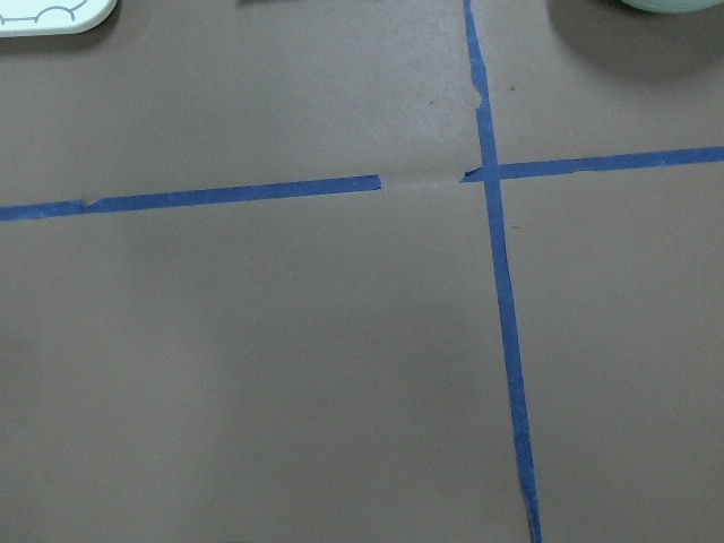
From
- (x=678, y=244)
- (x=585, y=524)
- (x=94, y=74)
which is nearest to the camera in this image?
(x=585, y=524)

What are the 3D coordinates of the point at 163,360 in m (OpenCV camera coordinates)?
(-0.124, 0.056, 0.326)

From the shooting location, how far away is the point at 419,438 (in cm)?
31.6

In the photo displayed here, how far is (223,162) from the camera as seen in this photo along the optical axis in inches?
13.57

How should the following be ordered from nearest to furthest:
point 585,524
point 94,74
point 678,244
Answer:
1. point 585,524
2. point 678,244
3. point 94,74

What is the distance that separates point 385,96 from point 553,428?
0.24 metres

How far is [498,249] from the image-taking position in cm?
33.2

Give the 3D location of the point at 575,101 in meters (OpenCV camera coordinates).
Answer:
(0.140, -0.112, 0.347)

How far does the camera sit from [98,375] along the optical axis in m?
0.33

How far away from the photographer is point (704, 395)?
1.038 ft

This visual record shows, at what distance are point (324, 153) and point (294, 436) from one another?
180mm

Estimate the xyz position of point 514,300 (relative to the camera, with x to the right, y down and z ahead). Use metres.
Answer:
(0.094, 0.019, 0.327)

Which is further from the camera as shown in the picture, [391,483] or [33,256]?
[33,256]

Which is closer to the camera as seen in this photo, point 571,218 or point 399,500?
point 399,500

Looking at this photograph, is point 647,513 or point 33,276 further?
point 33,276

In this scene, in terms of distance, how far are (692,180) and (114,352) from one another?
38.4 centimetres

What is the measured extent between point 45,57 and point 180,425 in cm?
26.8

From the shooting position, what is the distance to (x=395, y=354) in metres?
0.32

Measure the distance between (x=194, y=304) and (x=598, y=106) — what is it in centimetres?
29.4

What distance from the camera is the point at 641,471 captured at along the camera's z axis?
310mm

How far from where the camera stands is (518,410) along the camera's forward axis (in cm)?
31.7

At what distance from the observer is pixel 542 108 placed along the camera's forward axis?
0.35 meters

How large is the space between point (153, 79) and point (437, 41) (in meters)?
0.20
